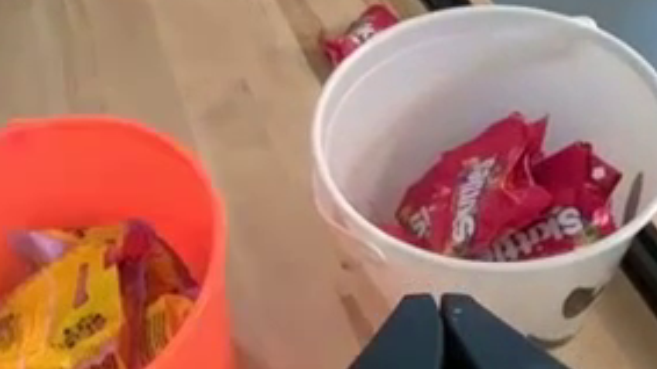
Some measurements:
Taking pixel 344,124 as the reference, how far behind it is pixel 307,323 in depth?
5.0 cm.
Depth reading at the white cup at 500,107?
37.0 cm.
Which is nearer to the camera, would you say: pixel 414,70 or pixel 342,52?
Pixel 414,70.
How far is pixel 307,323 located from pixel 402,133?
10.7 cm.
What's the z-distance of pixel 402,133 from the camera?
36.6 cm.
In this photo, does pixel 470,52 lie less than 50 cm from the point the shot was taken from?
Yes.
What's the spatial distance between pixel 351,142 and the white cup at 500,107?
8.3 cm.
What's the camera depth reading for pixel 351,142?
33.9 cm.
